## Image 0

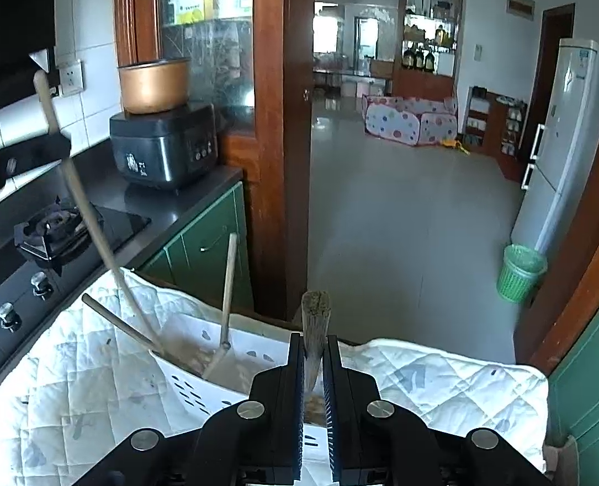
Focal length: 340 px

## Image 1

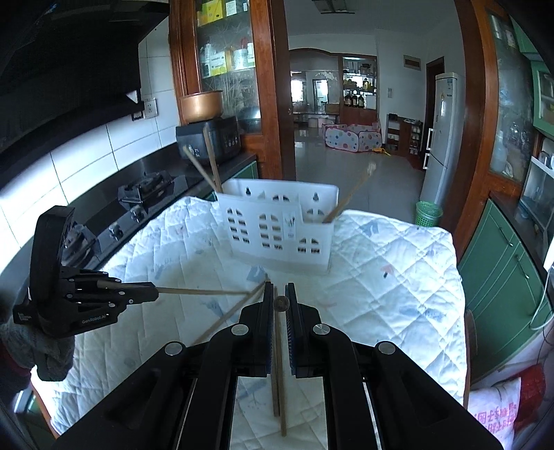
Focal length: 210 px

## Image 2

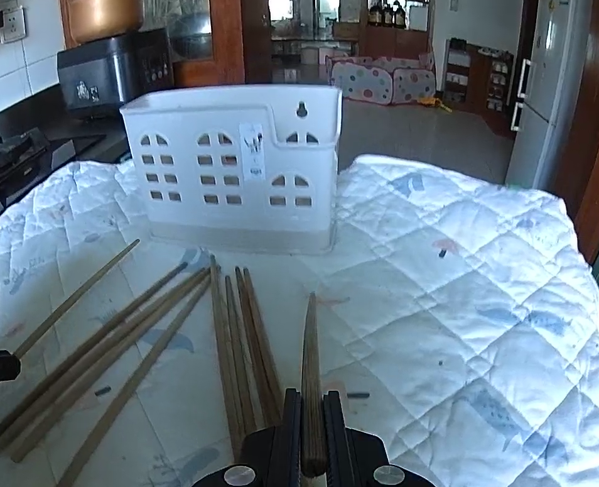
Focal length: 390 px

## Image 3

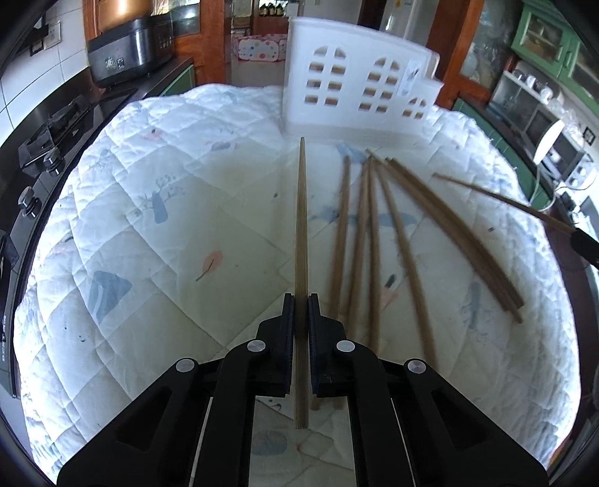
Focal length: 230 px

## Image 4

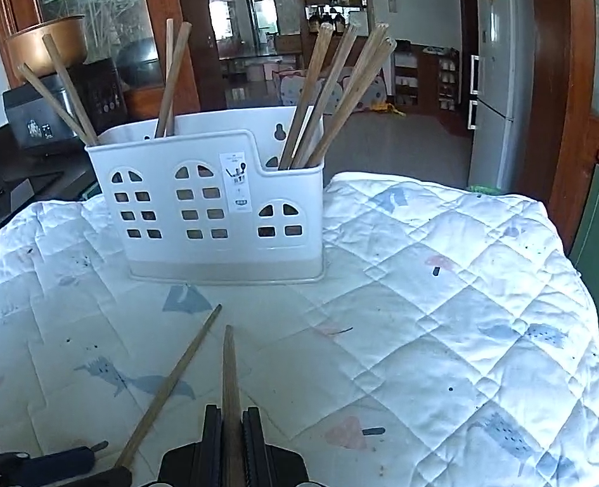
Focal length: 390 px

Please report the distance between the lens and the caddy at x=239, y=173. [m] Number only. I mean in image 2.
0.33
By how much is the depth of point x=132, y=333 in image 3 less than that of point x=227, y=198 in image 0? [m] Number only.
0.89
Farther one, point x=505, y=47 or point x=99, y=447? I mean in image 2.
point x=505, y=47
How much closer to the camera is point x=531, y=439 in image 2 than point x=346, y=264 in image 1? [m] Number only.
0.19
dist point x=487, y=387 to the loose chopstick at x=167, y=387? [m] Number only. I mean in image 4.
0.23
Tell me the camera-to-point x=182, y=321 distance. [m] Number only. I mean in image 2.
0.29
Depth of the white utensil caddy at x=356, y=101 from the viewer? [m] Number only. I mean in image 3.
0.21
